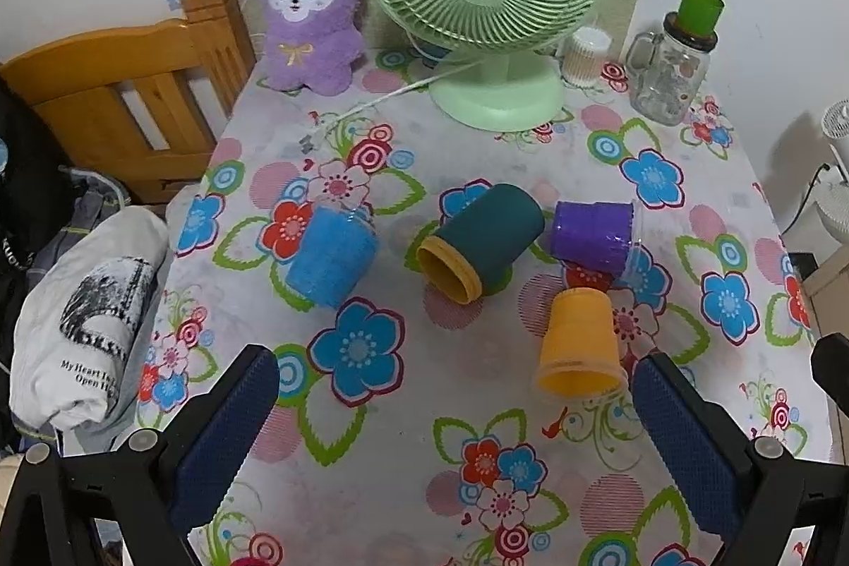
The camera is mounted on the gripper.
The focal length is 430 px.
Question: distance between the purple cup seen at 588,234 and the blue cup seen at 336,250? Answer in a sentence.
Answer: The 3D distance between the purple cup seen at 588,234 and the blue cup seen at 336,250 comes to 22.1 cm.

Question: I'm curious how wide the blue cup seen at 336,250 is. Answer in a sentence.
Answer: The breadth of the blue cup seen at 336,250 is about 6.3 cm.

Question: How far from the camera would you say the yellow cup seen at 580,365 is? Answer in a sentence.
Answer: Looking through the camera, the yellow cup seen at 580,365 is about 29.4 cm away.

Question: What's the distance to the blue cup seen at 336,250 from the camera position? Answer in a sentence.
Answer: From the viewpoint of this photo, the blue cup seen at 336,250 is 35.9 cm away.

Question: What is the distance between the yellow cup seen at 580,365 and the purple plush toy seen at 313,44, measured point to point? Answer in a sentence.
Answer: A straight line from the yellow cup seen at 580,365 to the purple plush toy seen at 313,44 would be 46.5 cm long.

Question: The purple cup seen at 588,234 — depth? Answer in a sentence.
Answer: The range from the camera to the purple cup seen at 588,234 is 37.7 cm.

